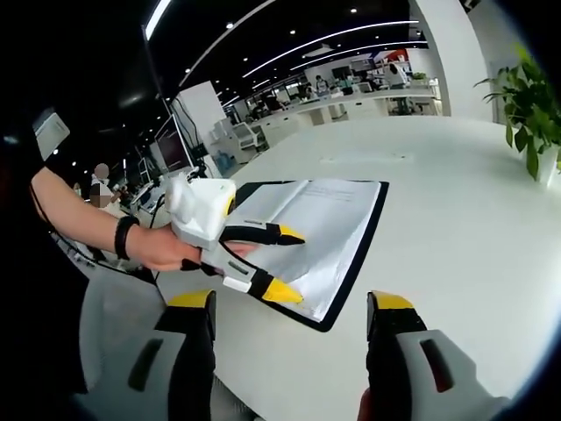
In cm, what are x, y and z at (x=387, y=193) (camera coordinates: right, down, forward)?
(19.8, -4.2, 32.7)

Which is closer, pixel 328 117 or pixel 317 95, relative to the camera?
pixel 328 117

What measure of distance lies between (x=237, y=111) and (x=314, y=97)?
90.36 inches

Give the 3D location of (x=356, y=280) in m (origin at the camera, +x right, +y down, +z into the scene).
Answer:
(0.088, 0.085, 0.218)

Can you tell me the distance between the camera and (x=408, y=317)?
0.058 meters

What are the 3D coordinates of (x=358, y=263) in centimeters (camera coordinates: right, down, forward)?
(9.6, 6.7, 23.5)

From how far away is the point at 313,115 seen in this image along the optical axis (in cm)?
283.8

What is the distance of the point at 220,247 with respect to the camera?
8.38 inches

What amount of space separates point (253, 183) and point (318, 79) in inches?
223.71

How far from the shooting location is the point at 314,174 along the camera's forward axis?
50.9cm

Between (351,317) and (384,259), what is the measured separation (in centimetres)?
9.2

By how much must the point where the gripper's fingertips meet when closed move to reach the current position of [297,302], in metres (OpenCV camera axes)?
(0.008, 0.046, 0.085)

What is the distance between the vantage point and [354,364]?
0.134 m

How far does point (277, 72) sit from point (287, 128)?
11.691ft

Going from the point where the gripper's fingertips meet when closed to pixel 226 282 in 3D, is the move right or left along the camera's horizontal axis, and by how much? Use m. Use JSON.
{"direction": "left", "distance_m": 0.074}

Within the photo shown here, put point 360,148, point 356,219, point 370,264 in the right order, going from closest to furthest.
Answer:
point 370,264
point 356,219
point 360,148

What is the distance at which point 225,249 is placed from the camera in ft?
0.714

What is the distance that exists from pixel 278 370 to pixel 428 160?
527 mm

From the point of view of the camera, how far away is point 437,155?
1.182 ft

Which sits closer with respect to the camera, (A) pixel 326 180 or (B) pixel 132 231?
(B) pixel 132 231

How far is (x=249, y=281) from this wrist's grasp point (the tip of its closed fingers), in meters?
0.089

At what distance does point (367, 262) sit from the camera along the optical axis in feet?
0.757

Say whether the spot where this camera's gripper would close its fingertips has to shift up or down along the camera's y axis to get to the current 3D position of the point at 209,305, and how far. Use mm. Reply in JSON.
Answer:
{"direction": "up", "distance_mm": 18}

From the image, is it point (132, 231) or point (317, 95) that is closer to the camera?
point (132, 231)

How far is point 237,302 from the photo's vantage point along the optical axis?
255mm

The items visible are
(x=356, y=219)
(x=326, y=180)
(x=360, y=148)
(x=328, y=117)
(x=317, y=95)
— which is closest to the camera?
(x=356, y=219)

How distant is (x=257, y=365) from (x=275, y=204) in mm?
338
